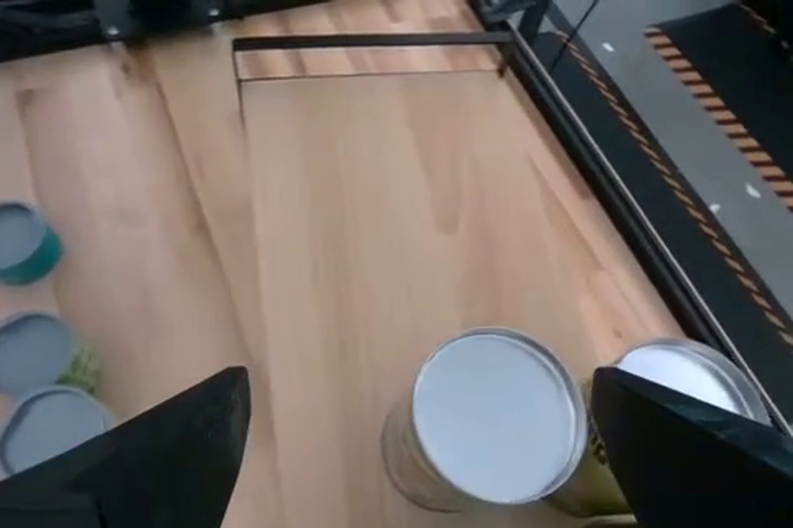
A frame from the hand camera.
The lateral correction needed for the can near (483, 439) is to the right.
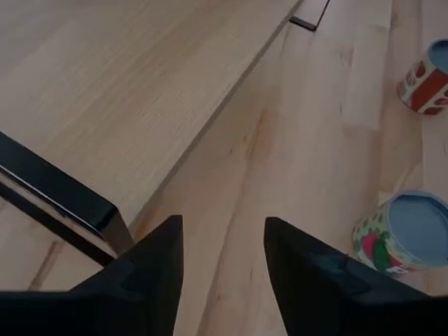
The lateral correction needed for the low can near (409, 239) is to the right.
